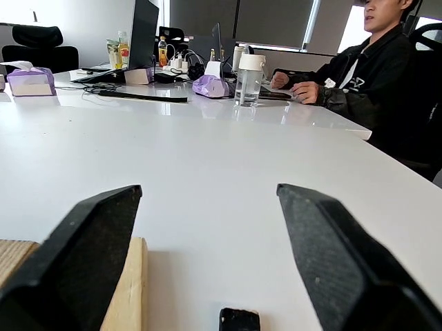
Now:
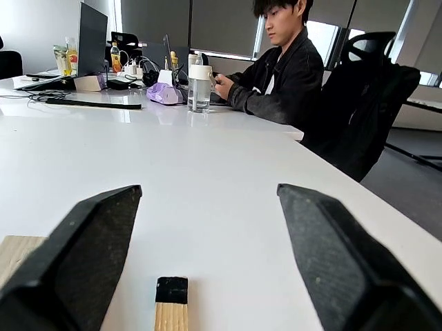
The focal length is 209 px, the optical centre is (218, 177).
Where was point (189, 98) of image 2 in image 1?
[237, 90]
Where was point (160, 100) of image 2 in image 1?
[206, 93]
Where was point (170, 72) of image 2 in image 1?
[219, 63]
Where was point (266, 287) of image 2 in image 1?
out of view
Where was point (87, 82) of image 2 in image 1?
[136, 75]
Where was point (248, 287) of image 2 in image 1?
out of view
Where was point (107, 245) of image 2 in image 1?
on the gripper
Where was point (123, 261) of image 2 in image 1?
on the gripper
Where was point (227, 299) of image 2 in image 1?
out of view
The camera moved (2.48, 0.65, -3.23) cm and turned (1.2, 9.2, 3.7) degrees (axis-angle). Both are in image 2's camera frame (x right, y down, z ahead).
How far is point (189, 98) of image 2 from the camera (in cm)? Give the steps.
Match in image 1: (237, 90)
Lens distortion: small
Corrected for the turn = (237, 90) rotated by (-1.2, -9.2, -3.7) degrees = (198, 95)
Shift in x = 198 − 189 = 9 px, too small to triangulate
Depth ≈ 69.4 cm
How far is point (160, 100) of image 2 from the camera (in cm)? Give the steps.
Match in image 1: (206, 93)
Lens distortion: small
Corrected for the turn = (206, 93) rotated by (-1.2, -9.2, -3.7) degrees = (167, 98)
Shift in x = 167 − 160 = 7 px, too small to triangulate
Depth ≈ 70.1 cm
